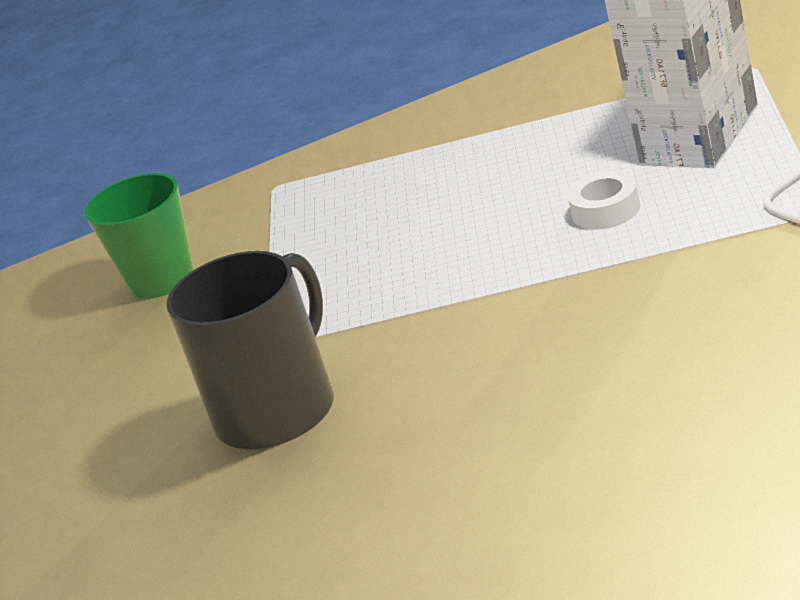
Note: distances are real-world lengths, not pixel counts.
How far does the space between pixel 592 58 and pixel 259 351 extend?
0.543 meters

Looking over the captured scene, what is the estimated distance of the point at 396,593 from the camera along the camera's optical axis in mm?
1085

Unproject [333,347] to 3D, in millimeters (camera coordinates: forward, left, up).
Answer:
(1328, 48, -34)

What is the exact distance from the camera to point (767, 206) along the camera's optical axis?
1325mm

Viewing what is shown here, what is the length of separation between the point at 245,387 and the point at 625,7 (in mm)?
405

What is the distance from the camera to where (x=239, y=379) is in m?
1.214

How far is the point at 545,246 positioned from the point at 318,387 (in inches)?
8.85

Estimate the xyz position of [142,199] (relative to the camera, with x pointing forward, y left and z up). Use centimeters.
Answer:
(147.5, 20.6, 8.0)

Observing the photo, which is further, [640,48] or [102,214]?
[102,214]

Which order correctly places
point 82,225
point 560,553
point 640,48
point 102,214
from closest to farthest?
1. point 560,553
2. point 640,48
3. point 102,214
4. point 82,225

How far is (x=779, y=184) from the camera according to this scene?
134.4 cm

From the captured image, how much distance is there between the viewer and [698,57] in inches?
53.40

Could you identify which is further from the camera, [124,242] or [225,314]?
[124,242]

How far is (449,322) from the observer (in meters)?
1.316

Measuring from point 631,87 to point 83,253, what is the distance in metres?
0.484

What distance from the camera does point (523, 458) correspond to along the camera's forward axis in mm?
1162

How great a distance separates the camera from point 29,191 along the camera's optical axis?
3292mm

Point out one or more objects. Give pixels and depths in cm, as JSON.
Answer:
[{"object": "mug", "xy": [255, 350], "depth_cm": 120.4}]
